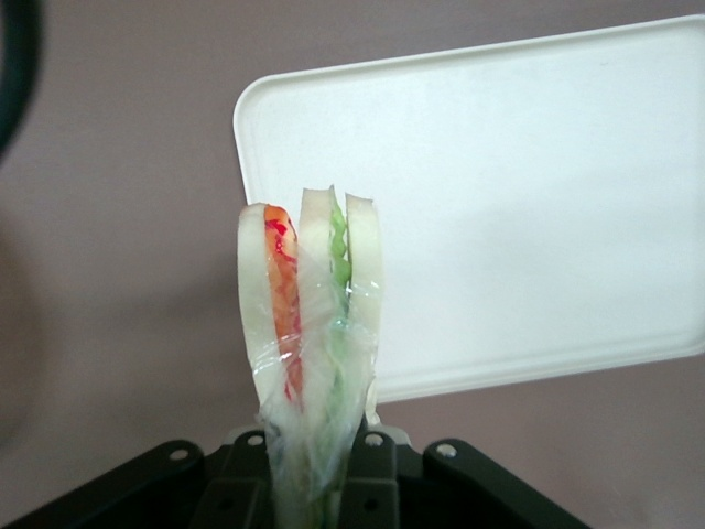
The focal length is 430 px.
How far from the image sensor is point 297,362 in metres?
0.137

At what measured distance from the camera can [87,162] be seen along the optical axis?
1.066 feet

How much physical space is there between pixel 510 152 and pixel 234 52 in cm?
22.2

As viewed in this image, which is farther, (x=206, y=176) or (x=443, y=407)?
(x=443, y=407)

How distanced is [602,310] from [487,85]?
209mm

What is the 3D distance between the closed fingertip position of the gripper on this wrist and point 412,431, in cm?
24.1

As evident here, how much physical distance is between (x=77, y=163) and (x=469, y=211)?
30.6 centimetres

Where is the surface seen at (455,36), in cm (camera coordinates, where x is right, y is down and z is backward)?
(7.4, -17.3, -31.5)

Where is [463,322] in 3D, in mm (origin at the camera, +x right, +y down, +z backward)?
(90, 44, -358)

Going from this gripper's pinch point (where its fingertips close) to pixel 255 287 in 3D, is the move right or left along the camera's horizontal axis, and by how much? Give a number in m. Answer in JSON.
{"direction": "left", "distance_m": 0.023}

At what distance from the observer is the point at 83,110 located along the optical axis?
0.318 m

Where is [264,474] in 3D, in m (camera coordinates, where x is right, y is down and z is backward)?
(-0.023, 0.051, -0.106)

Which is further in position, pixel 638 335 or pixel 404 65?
pixel 638 335

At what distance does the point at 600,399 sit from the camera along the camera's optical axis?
14.88 inches

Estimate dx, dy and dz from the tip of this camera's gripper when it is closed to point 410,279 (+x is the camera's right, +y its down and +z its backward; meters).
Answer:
(0.057, -0.045, -0.185)

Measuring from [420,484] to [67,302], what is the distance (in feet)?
1.140

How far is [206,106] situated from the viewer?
0.319 m

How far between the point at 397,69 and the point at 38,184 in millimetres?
288

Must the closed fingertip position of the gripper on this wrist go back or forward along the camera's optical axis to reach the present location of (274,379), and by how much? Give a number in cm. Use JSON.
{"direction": "back", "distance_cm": 2.7}

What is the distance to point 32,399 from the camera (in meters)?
0.360

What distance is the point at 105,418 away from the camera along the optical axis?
0.366m

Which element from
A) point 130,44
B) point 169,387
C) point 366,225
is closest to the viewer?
point 366,225

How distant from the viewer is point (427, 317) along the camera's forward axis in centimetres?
35.5

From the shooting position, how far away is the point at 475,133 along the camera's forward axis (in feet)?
1.077

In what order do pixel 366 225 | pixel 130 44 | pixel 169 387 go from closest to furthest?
pixel 366 225 < pixel 130 44 < pixel 169 387

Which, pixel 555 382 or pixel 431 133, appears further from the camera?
pixel 555 382

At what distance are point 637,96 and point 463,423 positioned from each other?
301 millimetres
